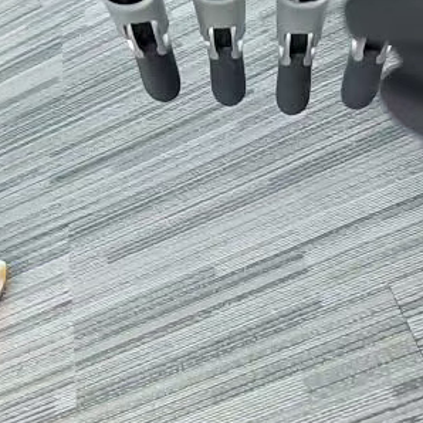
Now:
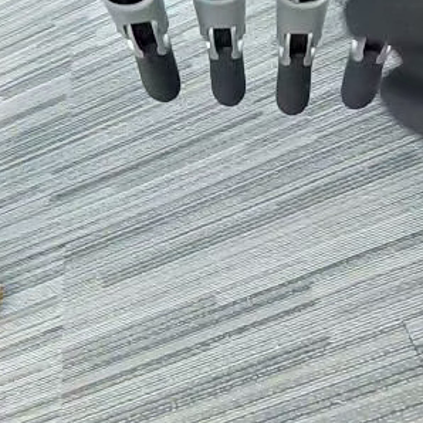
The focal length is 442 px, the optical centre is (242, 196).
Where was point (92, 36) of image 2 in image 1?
[81, 16]
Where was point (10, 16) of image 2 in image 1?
out of view
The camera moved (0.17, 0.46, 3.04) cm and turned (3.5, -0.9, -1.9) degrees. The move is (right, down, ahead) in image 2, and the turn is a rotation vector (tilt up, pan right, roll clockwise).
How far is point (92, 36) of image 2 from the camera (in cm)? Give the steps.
Same point in image 1: (81, 16)
Lens distortion: small
Without the rotation = (81, 16) rotated by (-3.5, 0.9, 1.9) degrees = (98, 43)
Shift in y = 43 − 36 = 7 px, too small to triangulate
Estimated depth ≈ 92.9 cm
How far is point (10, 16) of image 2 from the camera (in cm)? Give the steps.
Same point in image 1: out of view, so can't triangulate
Estimated depth ≈ 107.3 cm
